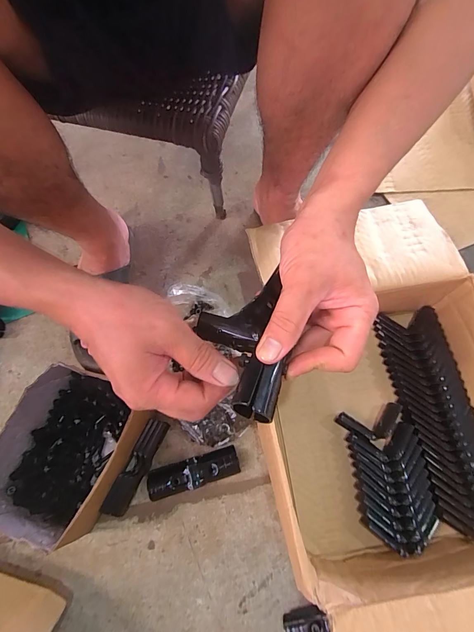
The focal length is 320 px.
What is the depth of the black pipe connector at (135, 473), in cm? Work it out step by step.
Opposite edges: (162, 419), (109, 515)
True size ~ 15.6 cm
Apparent size = sqrt((162 - 109)**2 + (515 - 419)**2) = 110 px
Distance = focal length * true size / apparent size = 320 * 15.6 / 110 = 45.4 cm
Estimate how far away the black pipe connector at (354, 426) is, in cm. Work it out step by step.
Opposite edges: (334, 421), (401, 408)
True size ~ 9.6 cm
Apparent size = sqrt((401 - 334)**2 + (421 - 408)**2) = 68 px
Distance = focal length * true size / apparent size = 320 * 9.6 / 68 = 45.2 cm
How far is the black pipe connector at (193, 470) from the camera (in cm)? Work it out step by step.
Opposite edges: (146, 487), (238, 458)
True size ~ 13.6 cm
Apparent size = sqrt((238 - 146)**2 + (487 - 458)**2) = 96 px
Distance = focal length * true size / apparent size = 320 * 13.6 / 96 = 45.3 cm
